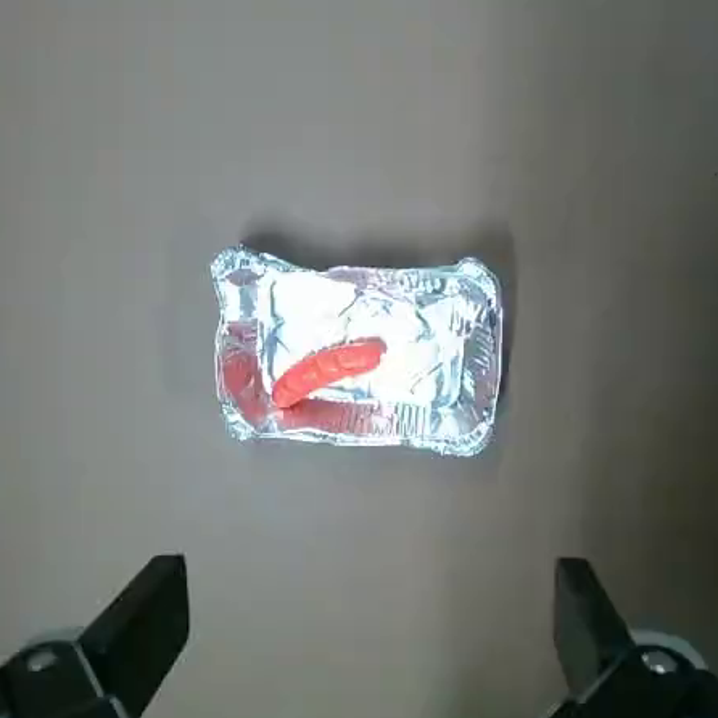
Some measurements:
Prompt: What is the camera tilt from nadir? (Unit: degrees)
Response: 13

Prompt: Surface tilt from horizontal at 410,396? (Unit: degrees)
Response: 4

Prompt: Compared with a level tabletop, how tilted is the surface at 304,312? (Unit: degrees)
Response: 19

